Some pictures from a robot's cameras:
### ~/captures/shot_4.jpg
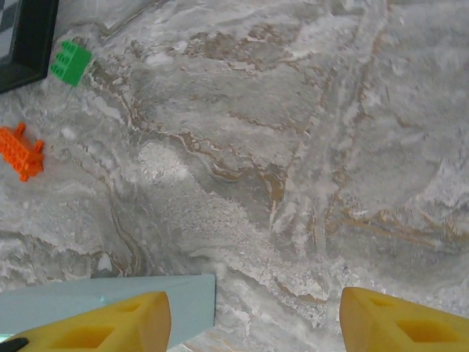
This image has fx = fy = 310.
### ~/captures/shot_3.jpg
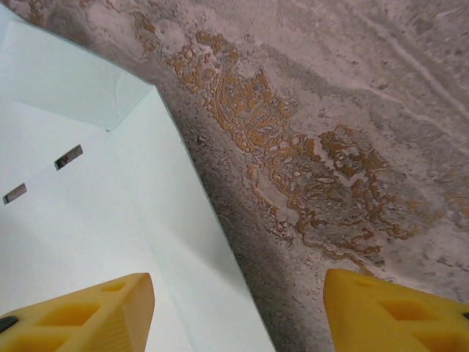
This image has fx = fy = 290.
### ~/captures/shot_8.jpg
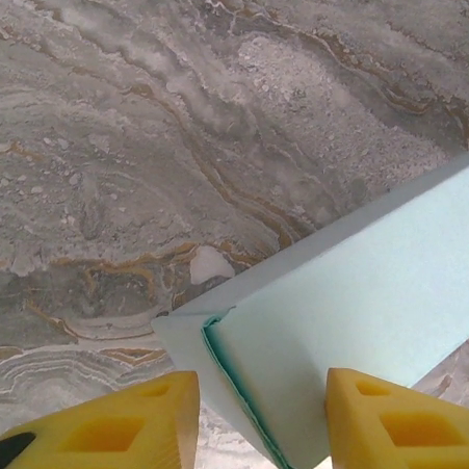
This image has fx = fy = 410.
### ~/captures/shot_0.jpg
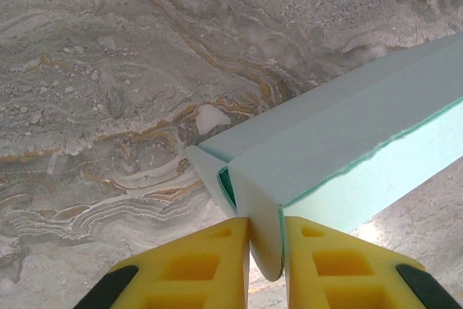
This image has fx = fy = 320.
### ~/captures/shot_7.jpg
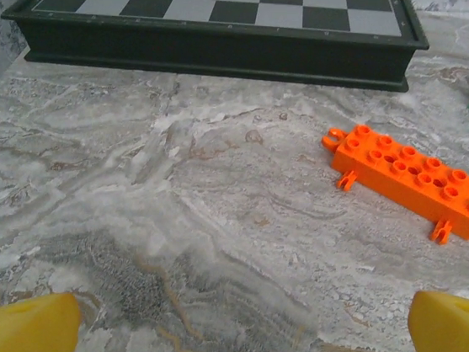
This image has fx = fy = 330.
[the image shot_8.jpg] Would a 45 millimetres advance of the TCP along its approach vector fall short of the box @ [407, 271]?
No
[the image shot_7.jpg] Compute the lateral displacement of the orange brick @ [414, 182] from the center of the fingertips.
Right: 108 millimetres
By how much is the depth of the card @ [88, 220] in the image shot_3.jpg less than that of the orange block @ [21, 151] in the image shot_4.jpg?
243 millimetres
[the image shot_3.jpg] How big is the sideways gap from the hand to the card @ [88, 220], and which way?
Left: 76 millimetres
